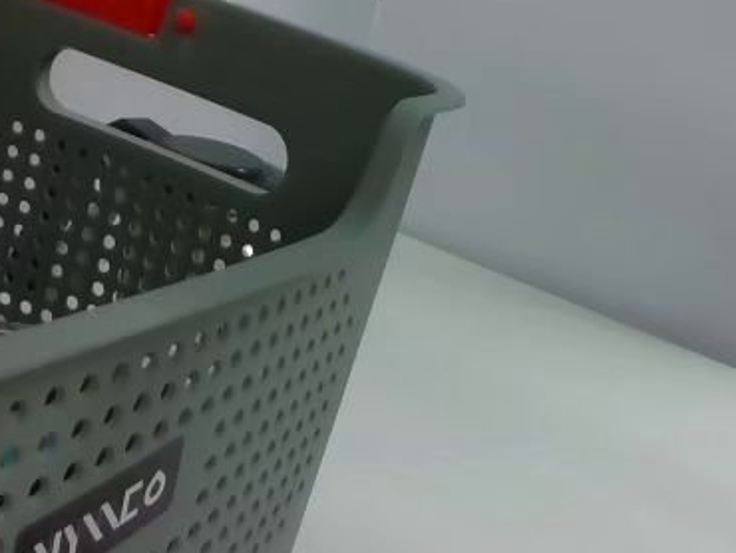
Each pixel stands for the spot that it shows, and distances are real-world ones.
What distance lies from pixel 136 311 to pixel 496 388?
465 mm

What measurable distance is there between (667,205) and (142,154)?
1.688 feet

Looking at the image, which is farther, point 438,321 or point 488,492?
point 438,321

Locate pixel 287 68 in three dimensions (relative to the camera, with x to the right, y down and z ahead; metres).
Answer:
(-0.029, -0.075, 0.439)

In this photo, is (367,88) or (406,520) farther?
(406,520)

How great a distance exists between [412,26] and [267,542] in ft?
1.98

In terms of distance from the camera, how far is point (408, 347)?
0.72 meters

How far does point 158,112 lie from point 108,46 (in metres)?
0.27

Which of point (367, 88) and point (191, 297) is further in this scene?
point (367, 88)

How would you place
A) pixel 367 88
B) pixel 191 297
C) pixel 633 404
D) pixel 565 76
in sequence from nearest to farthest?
pixel 191 297 < pixel 367 88 < pixel 633 404 < pixel 565 76

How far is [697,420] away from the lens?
2.405 ft

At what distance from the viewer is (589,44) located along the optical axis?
2.893 feet

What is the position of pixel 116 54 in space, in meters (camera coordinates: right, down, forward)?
(-0.096, -0.085, 0.466)

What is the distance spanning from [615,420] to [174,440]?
17.73 inches

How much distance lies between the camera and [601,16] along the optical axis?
0.87 meters

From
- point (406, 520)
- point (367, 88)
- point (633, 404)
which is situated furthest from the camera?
point (633, 404)

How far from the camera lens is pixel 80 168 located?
0.48m

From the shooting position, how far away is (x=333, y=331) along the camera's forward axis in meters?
0.37

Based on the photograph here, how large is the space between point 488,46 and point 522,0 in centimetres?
4.1

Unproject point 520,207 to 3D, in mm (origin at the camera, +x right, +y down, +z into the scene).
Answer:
(117, -53, 928)

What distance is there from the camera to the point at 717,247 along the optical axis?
885mm

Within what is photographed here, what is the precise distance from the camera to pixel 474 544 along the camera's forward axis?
51.8 cm

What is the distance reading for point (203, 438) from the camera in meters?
0.31
